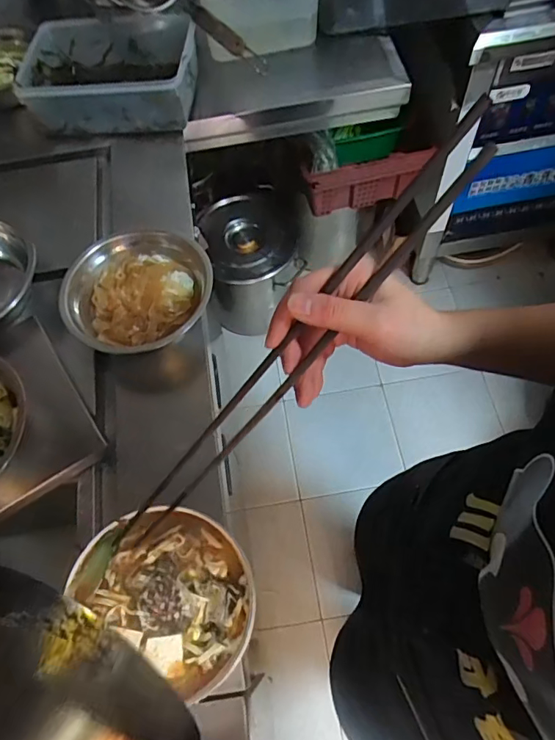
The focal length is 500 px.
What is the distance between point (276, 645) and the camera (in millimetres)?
1164

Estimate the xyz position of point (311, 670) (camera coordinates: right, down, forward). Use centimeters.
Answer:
(8.0, 71.2, 115.5)

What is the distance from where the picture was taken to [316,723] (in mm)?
1103

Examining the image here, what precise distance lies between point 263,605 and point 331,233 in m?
1.075

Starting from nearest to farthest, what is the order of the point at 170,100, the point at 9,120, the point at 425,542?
the point at 425,542 < the point at 170,100 < the point at 9,120

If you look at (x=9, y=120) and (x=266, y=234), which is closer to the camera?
(x=9, y=120)

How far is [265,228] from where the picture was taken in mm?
1382

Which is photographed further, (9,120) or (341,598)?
(341,598)

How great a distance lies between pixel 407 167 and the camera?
3.926 feet

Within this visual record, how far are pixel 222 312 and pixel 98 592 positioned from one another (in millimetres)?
1097

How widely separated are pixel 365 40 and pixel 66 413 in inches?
33.18

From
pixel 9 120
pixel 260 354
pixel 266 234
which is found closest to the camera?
pixel 9 120

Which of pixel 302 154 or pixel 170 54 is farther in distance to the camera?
pixel 302 154

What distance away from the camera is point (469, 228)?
140.6 centimetres

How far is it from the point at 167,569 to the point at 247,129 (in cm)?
75.2

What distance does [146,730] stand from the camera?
349 millimetres

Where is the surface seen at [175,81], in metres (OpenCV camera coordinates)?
(-0.153, -0.432, 0.757)

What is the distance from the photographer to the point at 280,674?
114.0 centimetres

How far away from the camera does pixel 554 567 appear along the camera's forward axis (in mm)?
243

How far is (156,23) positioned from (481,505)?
895 millimetres

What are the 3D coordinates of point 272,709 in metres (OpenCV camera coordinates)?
(-0.011, 0.770, 1.104)

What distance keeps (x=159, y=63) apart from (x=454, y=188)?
0.782 metres

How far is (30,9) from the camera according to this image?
109.7cm
